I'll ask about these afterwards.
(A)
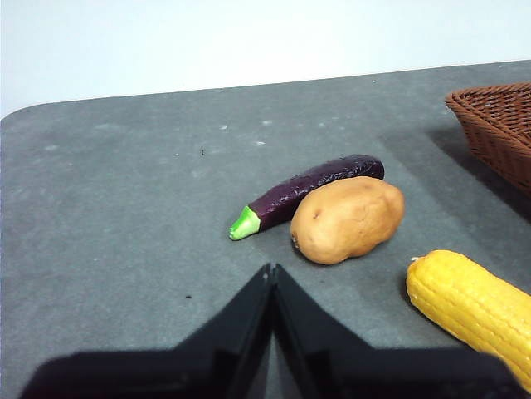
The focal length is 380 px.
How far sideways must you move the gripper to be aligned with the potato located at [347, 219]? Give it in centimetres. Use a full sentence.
With respect to the gripper tips, the lateral displacement of the potato located at [347, 219] is 5.5 cm right.
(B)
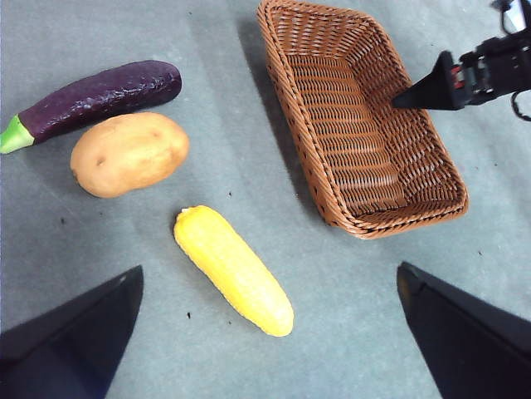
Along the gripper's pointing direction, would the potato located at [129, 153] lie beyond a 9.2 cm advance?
yes
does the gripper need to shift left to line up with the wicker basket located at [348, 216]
no
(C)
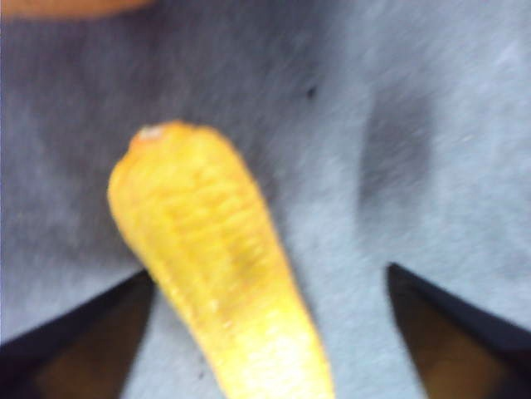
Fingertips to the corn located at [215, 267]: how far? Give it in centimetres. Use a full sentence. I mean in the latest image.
The distance separating the corn located at [215, 267] from the fingertips is 2.9 cm.
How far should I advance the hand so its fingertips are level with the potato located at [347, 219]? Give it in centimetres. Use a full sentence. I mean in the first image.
In the gripper's forward direction, the gap from the tips to the potato located at [347, 219] measures 13.8 cm.
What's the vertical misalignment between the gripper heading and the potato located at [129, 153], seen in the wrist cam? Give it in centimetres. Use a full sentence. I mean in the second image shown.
In the tool frame, the up-or-down offset from the tool line to the potato located at [129, 153] is 0.4 cm up.
